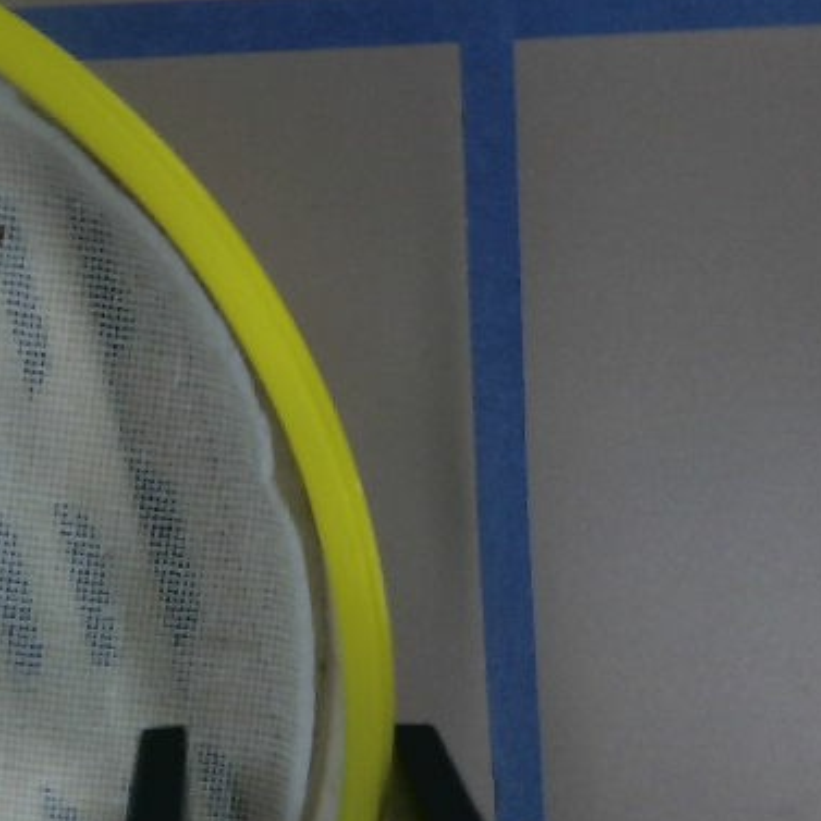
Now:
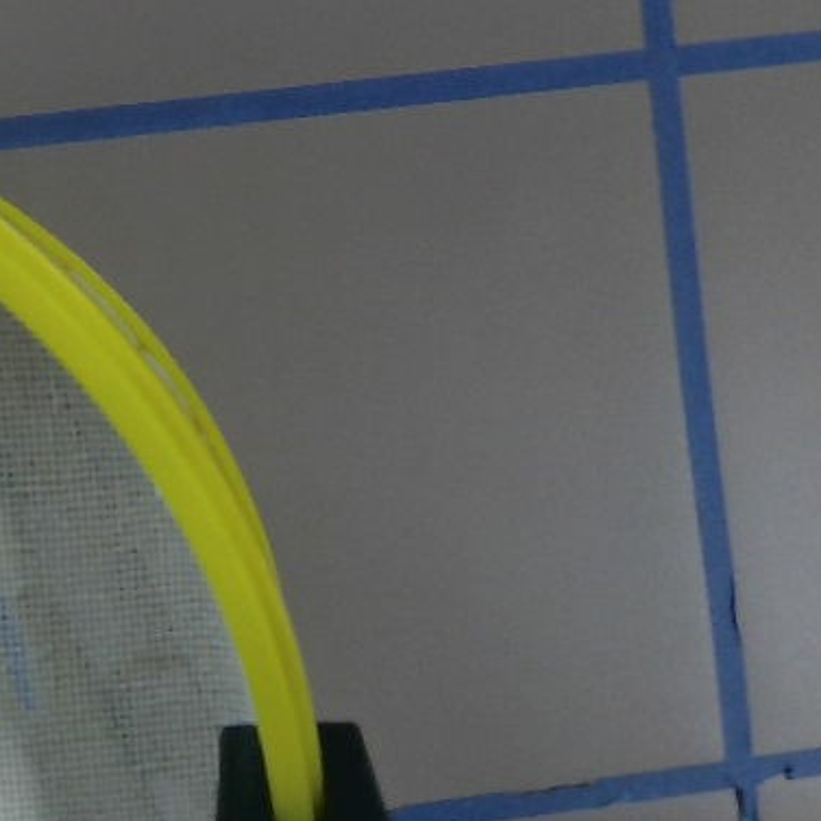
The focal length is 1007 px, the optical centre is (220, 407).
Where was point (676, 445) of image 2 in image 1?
[463, 679]
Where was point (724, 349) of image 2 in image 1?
[557, 521]
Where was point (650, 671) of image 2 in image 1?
out of view
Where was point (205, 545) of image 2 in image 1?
moved
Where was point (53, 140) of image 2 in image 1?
out of view
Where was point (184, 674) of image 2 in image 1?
moved
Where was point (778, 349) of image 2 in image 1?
[653, 527]
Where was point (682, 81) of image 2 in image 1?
[515, 48]
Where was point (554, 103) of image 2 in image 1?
[281, 73]
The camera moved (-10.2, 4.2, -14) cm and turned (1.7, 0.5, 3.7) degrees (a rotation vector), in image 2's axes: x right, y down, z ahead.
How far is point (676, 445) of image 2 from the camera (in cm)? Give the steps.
Same point in image 1: (463, 679)
Lens distortion: small
With the camera's turn undone = (463, 679) rotated by (-1.7, -0.5, -3.7) degrees = (474, 695)
Shift in y = 695 - 445 = 250 px
Pixels from centre = 695 - 407 = 288 px
Depth = (focal length · move down - pixels from centre · move ahead) / shift = (1007 · 4.2 - 288 · (-14)) / 250 = (4229.4 - (-4032)) / 250 = 8261.4 / 250 = 33.0 cm
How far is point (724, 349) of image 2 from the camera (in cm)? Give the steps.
Same point in image 1: (557, 521)
Lens distortion: small
With the camera's turn undone = (557, 521) rotated by (-1.7, -0.5, -3.7) degrees = (556, 529)
Shift in y = 529 - 349 = 180 px
Pixels from centre = 529 - 407 = 122 px
Depth = (focal length · move down - pixels from centre · move ahead) / shift = (1007 · 4.2 - 122 · (-14)) / 180 = (4229.4 - (-1708)) / 180 = 5937.4 / 180 = 33.0 cm
